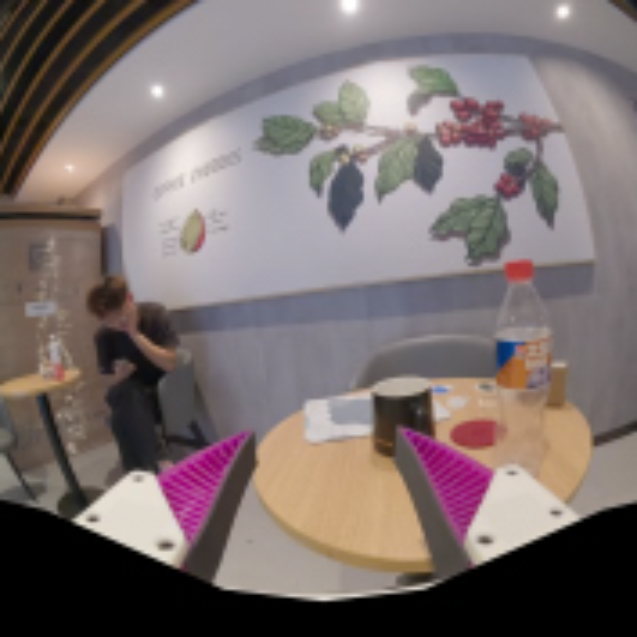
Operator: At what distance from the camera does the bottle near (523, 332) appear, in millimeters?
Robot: The depth is 238 millimeters.
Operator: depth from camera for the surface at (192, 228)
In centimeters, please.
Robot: It's roughly 179 centimeters from the lens.
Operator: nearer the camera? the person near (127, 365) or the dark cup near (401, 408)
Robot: Pretty sure it's the dark cup.
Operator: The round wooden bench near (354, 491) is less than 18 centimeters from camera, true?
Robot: Nope
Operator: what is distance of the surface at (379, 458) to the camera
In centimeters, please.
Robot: The depth is 40 centimeters.
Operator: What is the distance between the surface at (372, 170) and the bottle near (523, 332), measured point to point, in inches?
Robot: approx 52 inches
